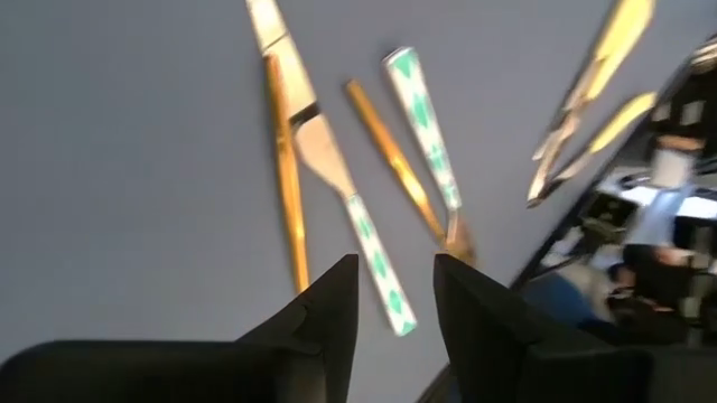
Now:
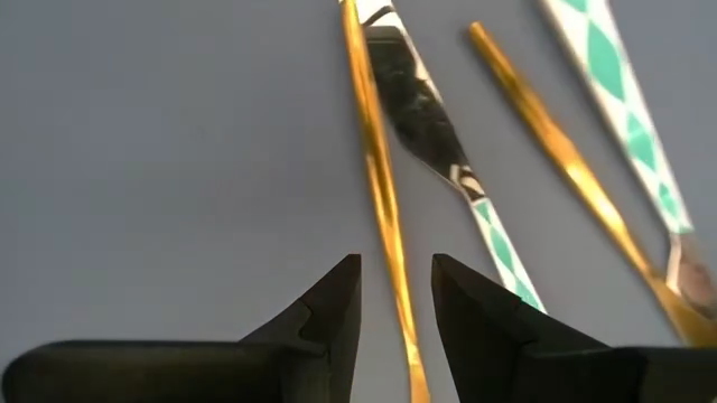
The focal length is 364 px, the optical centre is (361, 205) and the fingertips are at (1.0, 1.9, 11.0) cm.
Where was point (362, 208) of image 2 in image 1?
[270, 201]
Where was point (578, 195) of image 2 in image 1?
[405, 191]
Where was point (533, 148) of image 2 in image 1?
[384, 165]
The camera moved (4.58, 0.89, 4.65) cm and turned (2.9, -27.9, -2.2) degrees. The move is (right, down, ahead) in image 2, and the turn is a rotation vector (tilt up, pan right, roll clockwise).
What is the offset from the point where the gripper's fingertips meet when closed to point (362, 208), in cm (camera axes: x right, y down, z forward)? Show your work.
In image 1: (270, 201)
Lens distortion: small
Without the rotation = (270, 201) rotated by (-2.9, 27.9, 2.2) degrees = (451, 220)
Disparity in x = 451 − 362 = 89 px
Pixels from centre = 451 − 361 = 90 px
Depth = (focal length × move right − pixels from centre × move ahead) / disparity = (364 × 4.58 − 90 × 4.65) / 89 = (1667.12 − 418.5) / 89 = 1248.62 / 89 = 14.0 cm
Right of the camera = (x − centre x) × depth / focal length = (362 − 361) × 14.0 / 364 = 0.0 cm
Down from the camera = (y − centre y) × depth / focal length = (208 − 205) × 14.0 / 364 = 0.1 cm
Offset = (right, down, depth) − fingertips = (0.0, 0.1, 14.0) − (1.0, 1.9, 11.0) = (-1.0, -1.8, 3.0) cm
Is that point where the fingertips would close? no
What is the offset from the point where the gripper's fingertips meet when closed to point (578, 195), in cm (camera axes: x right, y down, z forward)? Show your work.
In image 1: (405, 191)
Lens distortion: small, but the point shifts too little to triangulate reliably
Depth by eye ≈ 15.1 cm
Right of the camera = (x − centre x) × depth / focal length = (578 − 361) × 15.1 / 364 = 9.0 cm
Down from the camera = (y − centre y) × depth / focal length = (195 − 205) × 15.1 / 364 = -0.4 cm
Offset = (right, down, depth) − fingertips = (9.0, -0.4, 15.1) − (1.0, 1.9, 11.0) = (8.0, -2.3, 4.1) cm
Is that point where the fingertips would close? no
